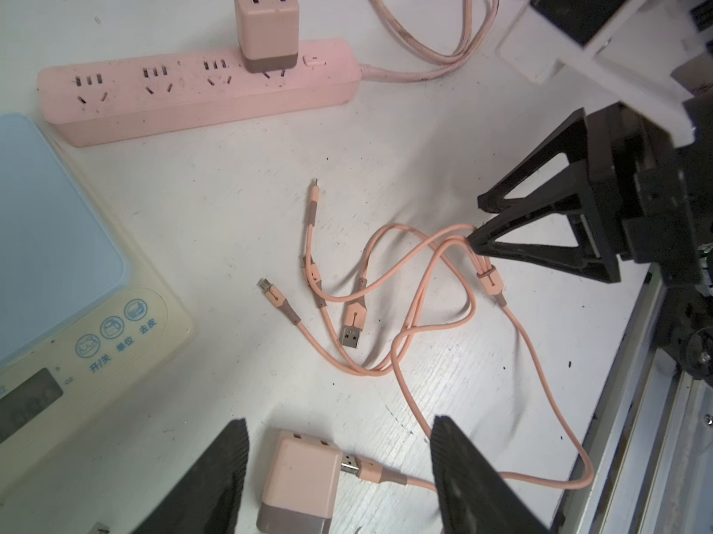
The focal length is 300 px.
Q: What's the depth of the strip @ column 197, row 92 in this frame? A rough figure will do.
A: about 8 inches
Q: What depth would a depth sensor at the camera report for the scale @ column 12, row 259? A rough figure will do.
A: about 6 inches
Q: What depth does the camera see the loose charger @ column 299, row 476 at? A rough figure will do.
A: about 7 inches
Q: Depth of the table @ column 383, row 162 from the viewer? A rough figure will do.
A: about 11 inches
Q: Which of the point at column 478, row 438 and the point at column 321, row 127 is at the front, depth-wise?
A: the point at column 478, row 438
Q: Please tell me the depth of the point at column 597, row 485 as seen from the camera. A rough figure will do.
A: about 10 inches
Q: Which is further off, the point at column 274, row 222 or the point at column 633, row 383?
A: the point at column 633, row 383
